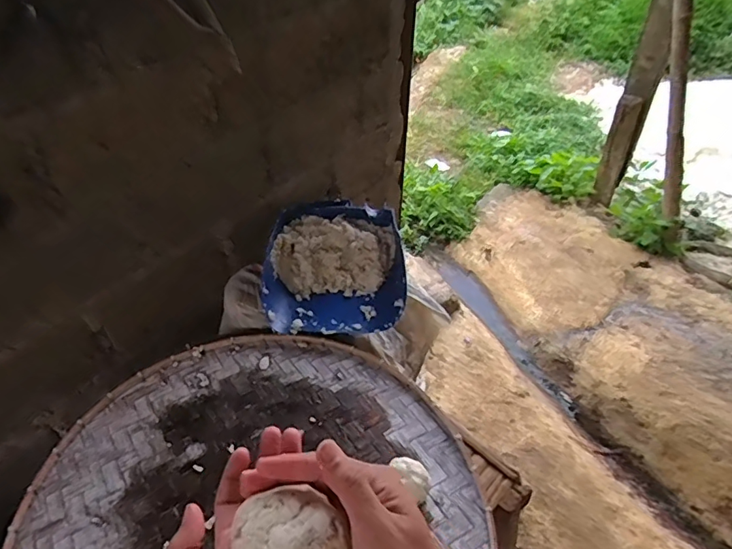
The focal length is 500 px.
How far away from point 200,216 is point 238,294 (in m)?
0.189

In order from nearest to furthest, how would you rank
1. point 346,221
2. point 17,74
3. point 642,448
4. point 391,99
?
point 17,74 < point 346,221 < point 391,99 < point 642,448

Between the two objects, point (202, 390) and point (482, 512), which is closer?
point (482, 512)

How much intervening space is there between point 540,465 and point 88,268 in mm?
1280

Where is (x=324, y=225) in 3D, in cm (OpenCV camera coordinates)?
(-9.6, -11.0, 113.5)

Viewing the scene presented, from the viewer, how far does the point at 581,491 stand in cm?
143.0

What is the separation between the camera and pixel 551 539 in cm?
133.0

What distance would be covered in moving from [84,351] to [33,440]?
201 mm

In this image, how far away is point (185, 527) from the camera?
33.7 centimetres

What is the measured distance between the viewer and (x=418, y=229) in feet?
7.201

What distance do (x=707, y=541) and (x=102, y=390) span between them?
157.3 cm

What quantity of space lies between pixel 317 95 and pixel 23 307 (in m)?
0.702

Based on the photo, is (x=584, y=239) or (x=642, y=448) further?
(x=584, y=239)

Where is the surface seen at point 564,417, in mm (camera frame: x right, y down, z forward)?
(629, 456, 1653)

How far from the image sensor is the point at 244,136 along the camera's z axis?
38.98 inches

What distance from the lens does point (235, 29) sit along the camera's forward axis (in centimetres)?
84.9

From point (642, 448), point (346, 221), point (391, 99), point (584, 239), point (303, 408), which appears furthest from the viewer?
point (584, 239)

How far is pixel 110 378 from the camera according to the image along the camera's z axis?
101.5 cm

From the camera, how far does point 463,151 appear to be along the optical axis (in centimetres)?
268.1

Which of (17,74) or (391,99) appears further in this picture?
(391,99)

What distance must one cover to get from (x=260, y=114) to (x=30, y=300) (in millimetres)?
536

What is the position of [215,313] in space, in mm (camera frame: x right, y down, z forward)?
(-354, 91, 1158)

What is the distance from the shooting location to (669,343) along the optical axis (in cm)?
173.3
